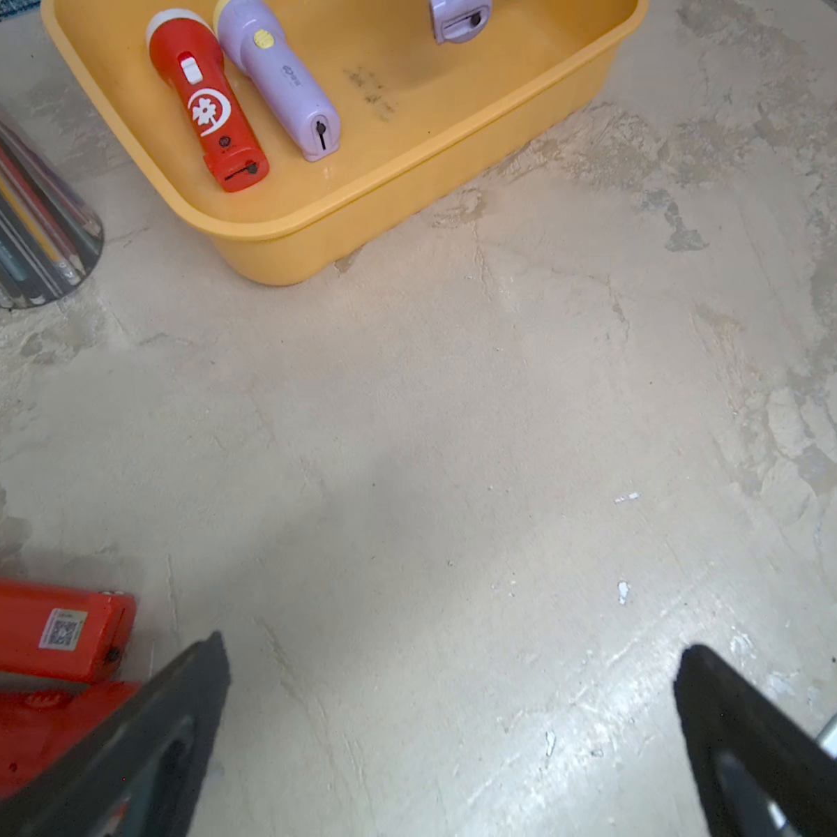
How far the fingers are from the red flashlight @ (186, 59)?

38.8 cm

